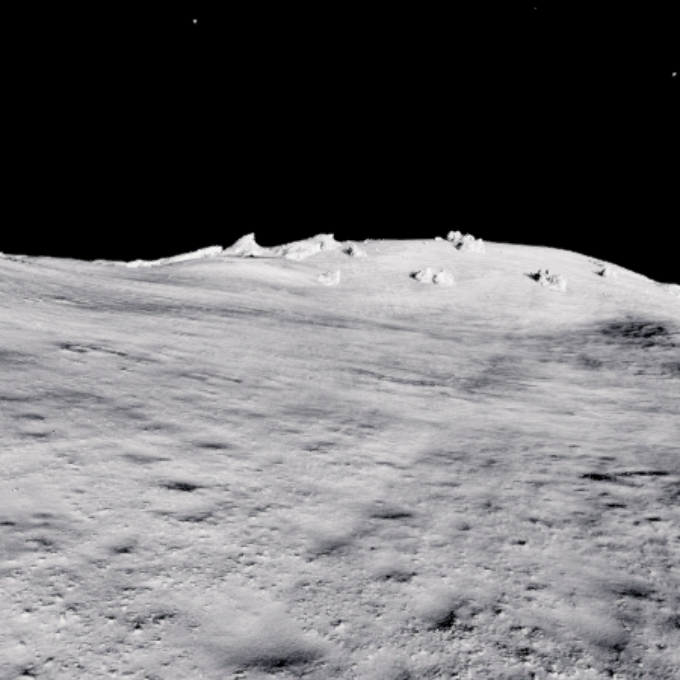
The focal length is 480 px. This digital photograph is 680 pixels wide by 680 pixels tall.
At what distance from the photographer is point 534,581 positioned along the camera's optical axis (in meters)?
7.87

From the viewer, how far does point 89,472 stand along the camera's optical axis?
9042 mm

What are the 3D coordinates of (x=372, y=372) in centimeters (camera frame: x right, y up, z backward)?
(149, -142, -2182)

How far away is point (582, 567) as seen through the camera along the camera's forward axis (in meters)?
8.44

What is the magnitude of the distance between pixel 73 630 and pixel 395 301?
2684 inches

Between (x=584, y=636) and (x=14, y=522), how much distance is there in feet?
26.6

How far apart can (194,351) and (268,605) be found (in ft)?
45.0

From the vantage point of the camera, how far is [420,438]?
14.3m

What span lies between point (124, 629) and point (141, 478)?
364cm

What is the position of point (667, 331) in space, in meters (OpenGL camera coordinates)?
(41.19, 1.11, -59.54)

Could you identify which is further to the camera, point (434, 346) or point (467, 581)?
point (434, 346)

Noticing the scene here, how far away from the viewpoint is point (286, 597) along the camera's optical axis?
681cm

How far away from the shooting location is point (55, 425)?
10571 mm

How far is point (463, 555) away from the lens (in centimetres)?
838

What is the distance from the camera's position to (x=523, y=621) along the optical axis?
687 cm

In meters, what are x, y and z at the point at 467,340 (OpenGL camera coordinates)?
(11.62, 0.00, -43.53)

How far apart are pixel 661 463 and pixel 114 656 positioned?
15.3 meters

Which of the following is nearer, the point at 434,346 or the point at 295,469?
the point at 295,469

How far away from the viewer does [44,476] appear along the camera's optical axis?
8618 mm

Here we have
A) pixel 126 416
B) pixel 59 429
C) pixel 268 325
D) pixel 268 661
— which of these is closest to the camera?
pixel 268 661

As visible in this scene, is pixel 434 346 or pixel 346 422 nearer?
pixel 346 422

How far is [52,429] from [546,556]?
9.90 metres

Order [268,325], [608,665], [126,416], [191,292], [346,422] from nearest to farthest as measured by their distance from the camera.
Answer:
[608,665] → [126,416] → [346,422] → [268,325] → [191,292]
